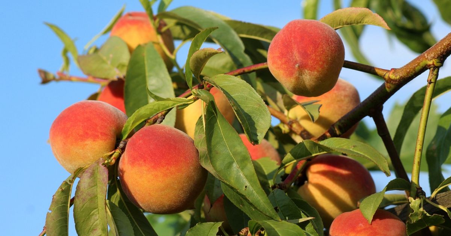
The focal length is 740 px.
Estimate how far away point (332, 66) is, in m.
0.57
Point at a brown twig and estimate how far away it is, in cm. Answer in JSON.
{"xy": [388, 143], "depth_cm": 66.4}
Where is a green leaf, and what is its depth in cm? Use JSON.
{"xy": [233, 163], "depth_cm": 52.6}
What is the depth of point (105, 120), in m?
0.60
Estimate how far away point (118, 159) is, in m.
0.60
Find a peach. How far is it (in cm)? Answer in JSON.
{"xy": [161, 170], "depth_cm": 56.1}
